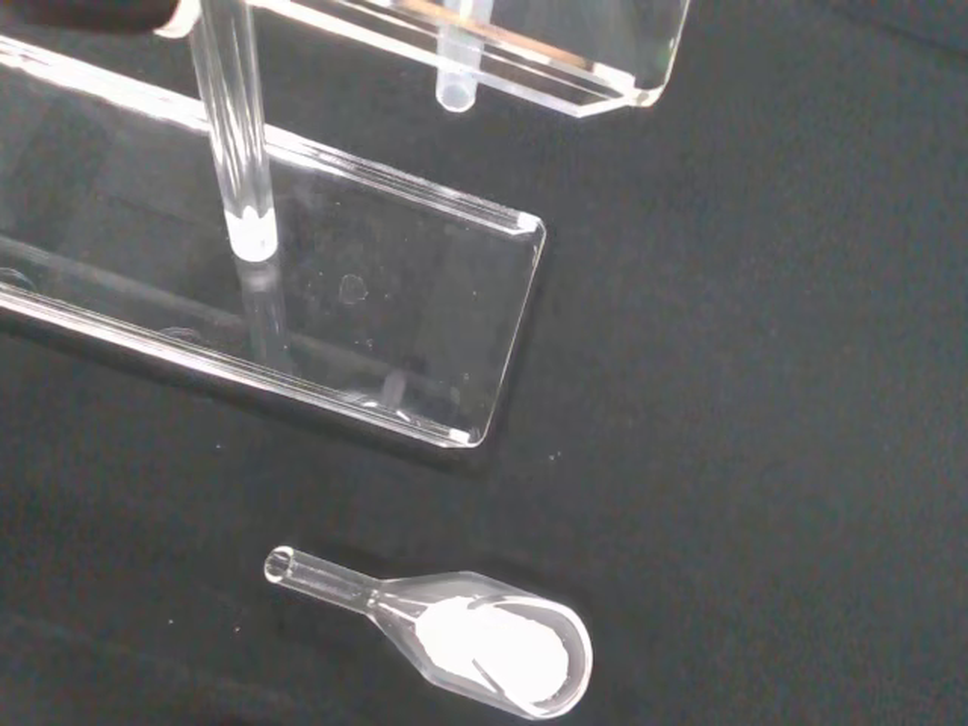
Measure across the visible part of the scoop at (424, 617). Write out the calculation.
Actual size ~ 11.0 cm
Endpoints: (267, 560), (589, 678)
Size in pixels = sqrt((589 - 267)**2 + (678 - 560)**2) = 343 px
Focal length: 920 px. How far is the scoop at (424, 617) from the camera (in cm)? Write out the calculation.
Depth = focal length * actual size / size in pixels = 920 * 11.0 / 343 = 29.5 cm
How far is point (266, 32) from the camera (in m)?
0.37
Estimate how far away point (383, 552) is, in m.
0.31
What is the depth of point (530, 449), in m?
0.33
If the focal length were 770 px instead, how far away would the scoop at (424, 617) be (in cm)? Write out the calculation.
Depth = focal length * actual size / size in pixels = 770 * 11.0 / 343 = 24.7 cm
